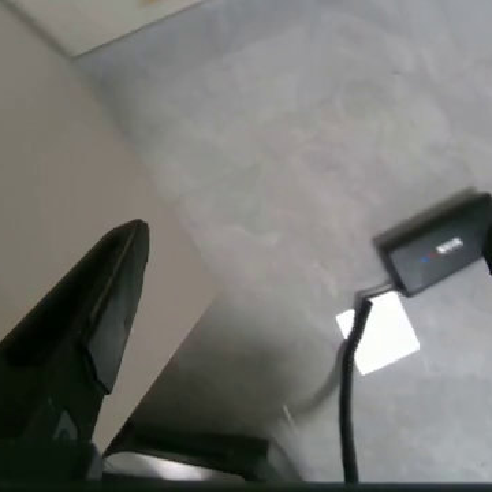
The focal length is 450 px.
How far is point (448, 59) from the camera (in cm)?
75.4
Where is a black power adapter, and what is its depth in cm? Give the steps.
Position in the image: (432, 245)
Endpoints: (428, 212), (459, 269)
Size in the image = sqrt((459 - 428)^2 + (269 - 212)^2) = 65 px
Physical size ≈ 10.7 cm
Depth = focal length * physical size / size in the image = 450 * 10.7 / 65 = 74.1 cm
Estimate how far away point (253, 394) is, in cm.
75.5
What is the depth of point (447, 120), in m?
0.75
